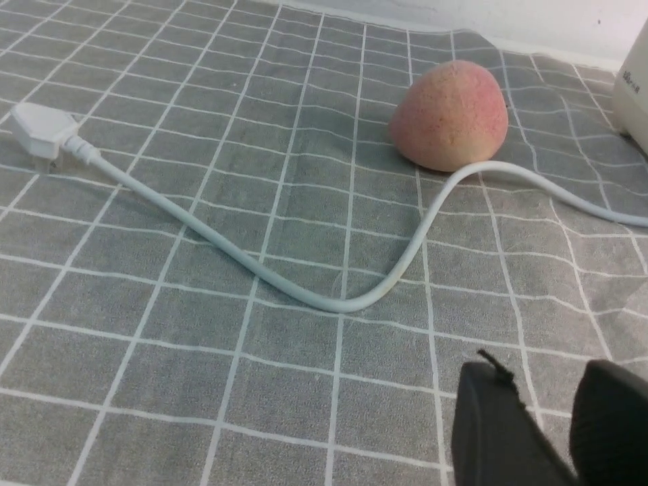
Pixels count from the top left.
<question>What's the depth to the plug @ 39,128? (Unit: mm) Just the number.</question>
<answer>335</answer>
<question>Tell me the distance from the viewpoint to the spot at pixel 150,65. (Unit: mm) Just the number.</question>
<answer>479</answer>
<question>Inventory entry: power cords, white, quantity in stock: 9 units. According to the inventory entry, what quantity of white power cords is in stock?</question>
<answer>9 units</answer>
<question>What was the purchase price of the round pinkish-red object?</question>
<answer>The photo does not show what the object cost, so its price cannot be determined.</answer>
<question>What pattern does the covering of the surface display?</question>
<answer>The surface is covered with a grey cloth bearing a grid of white lines.</answer>
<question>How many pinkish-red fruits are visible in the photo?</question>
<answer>One fruit</answer>
